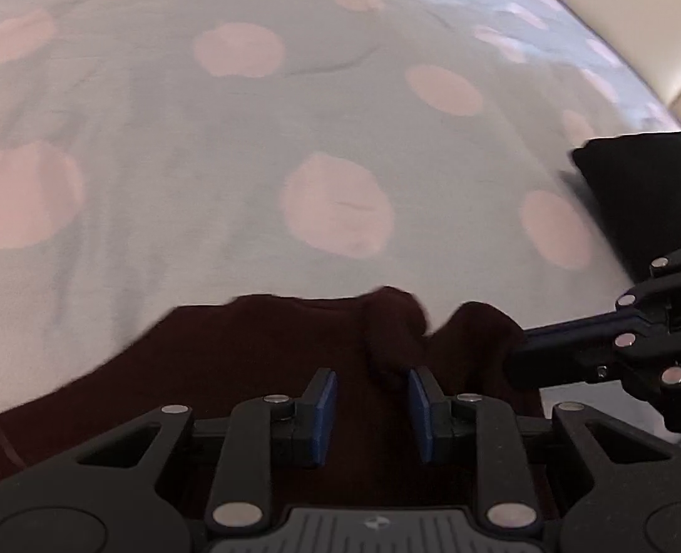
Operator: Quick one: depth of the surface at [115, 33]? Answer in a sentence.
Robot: The camera is 254 millimetres from the surface at [115, 33].
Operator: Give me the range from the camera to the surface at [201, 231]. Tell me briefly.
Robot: 207 millimetres from the camera.
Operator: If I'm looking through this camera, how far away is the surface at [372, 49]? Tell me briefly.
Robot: About 342 millimetres.
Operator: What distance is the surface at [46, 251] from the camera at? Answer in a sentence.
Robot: Its depth is about 173 millimetres.
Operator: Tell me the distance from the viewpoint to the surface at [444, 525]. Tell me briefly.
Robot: 57 millimetres.
